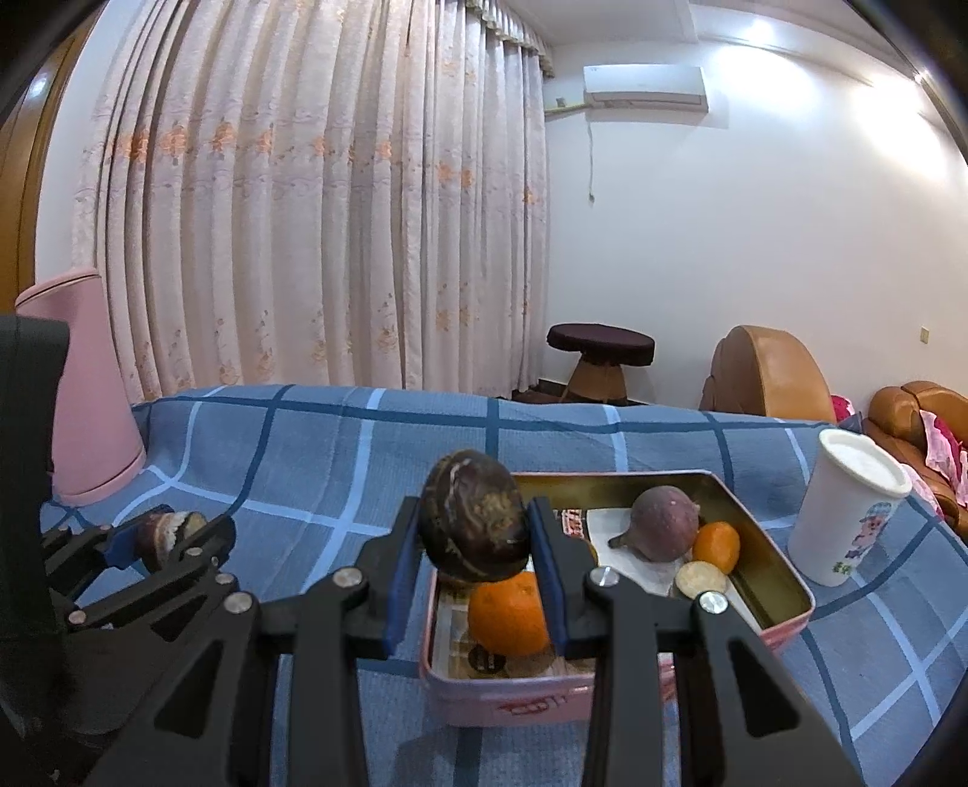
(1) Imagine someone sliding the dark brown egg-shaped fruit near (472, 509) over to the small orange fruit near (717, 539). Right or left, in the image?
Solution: Right
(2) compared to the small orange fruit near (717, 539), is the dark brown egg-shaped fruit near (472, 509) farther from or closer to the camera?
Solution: Closer
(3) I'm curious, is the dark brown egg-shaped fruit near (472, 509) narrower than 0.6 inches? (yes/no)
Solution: No
